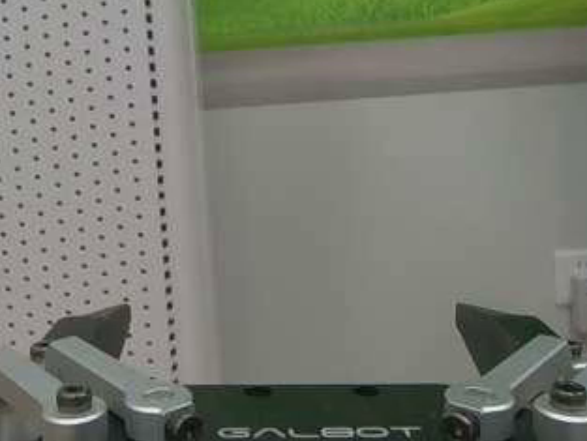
Judge whether the spot at 481,220 lies more than 240 cm away from the camera. Return JSON.
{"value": false}
Judge whether the spot at 175,94 lies more than 100 cm away from the camera. Return JSON.
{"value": false}
Judge whether the spot at 162,184 lies more than 40 cm away from the camera. Return JSON.
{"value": true}
